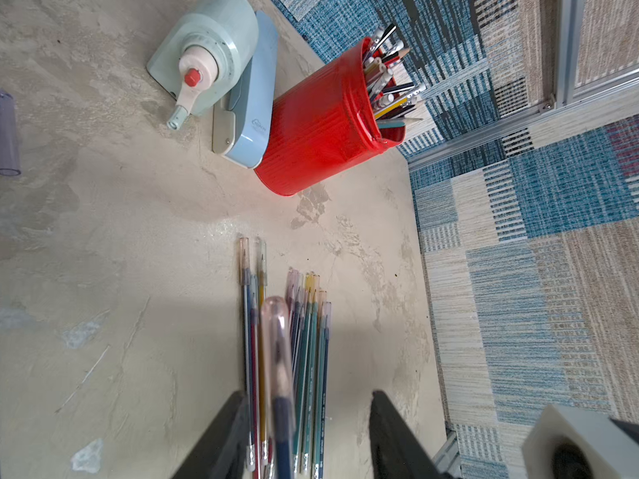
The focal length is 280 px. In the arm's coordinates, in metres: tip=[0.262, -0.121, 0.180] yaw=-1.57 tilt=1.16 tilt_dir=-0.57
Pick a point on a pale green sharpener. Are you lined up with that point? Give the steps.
Pale green sharpener: pixel (205, 49)
Where the gripper would land, going straight down: (121, 392)
Gap right in the image: about -0.024 m, after correcting for the viewing angle (in raw pixels, the point is right of the landing spot)
Gap up in the image: about 0.220 m
Image right, in the arm's axes = (cos(yaw), sin(yaw)) = (cos(-1.57), sin(-1.57)) = (0.001, -1.000)
Image up, in the arm's axes = (-sin(yaw), cos(yaw)) = (1.000, 0.001)
Move = gap right * image right + gap up * image up = -0.024 * (0.001, -1.000) + 0.220 * (1.000, 0.001) = (0.220, 0.024) m
Goal = tip + move = (0.262, -0.121) + (0.220, 0.024) = (0.482, -0.097) m
Length of the move = sqrt(0.220^2 + 0.024^2) = 0.221 m
Lined up (within 0.02 m)? 0.221 >= 0.02, so no
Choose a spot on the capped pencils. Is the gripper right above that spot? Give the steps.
Capped pencils: pixel (312, 350)
Where the gripper would land, going straight down: (121, 392)
Gap right in the image: about 0.198 m
Gap up in the image: about 0.036 m
Image right, in the arm's axes = (cos(yaw), sin(yaw)) = (cos(-1.57), sin(-1.57)) = (0.001, -1.000)
Image up, in the arm's axes = (-sin(yaw), cos(yaw)) = (1.000, 0.001)
Move = gap right * image right + gap up * image up = 0.198 * (0.001, -1.000) + 0.036 * (1.000, 0.001) = (0.036, -0.198) m
Goal = tip + move = (0.262, -0.121) + (0.036, -0.198) = (0.298, -0.319) m
Length of the move = sqrt(0.036^2 + (-0.198)^2) = 0.201 m
Lined up (within 0.02 m)? 0.201 >= 0.02, so no
